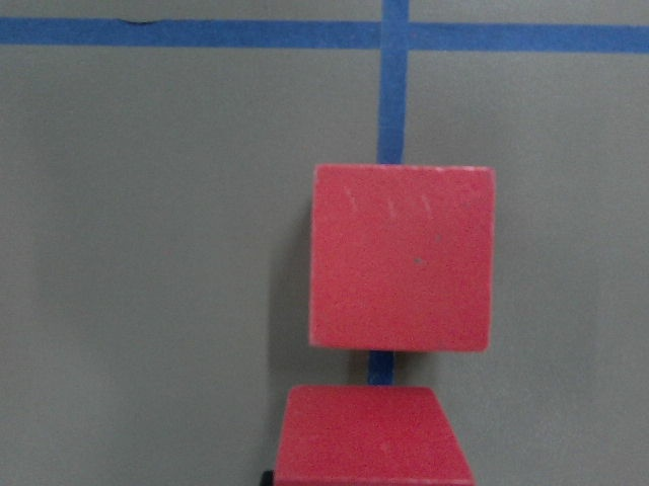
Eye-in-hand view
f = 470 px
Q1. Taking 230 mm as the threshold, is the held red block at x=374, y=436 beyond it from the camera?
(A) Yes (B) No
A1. B

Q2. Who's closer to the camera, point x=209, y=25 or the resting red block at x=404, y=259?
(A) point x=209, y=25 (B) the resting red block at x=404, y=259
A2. B

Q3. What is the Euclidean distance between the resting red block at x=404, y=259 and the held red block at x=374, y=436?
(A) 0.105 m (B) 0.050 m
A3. B

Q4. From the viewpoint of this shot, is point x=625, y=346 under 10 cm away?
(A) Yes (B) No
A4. B

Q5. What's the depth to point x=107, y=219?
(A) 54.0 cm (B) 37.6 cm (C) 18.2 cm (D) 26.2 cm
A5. C

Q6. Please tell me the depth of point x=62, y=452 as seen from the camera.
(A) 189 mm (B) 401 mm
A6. A

